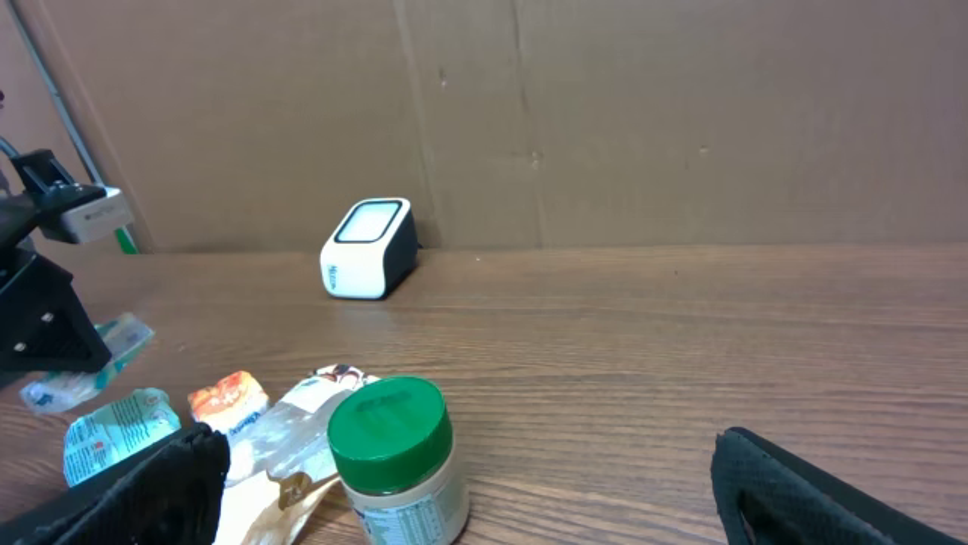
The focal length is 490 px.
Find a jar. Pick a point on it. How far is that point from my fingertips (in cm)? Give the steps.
Where the fingertips would meet: at (478, 450), depth ≈ 9.5 cm
Jar: at (390, 432), depth ≈ 25.5 cm
Ahead = object depth - fingertip depth = 25.5 - 9.5 = 16.0 cm
Right of the fingertips ≈ -4.6 cm
Down from the fingertips ≈ 5.0 cm
Straight-line distance = √(ahead² + right² + down²) = √(16.0² + (-4.6)² + 5.0²) = 17.4 cm
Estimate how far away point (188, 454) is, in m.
0.080
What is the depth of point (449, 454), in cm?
26.6
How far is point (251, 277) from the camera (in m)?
0.717
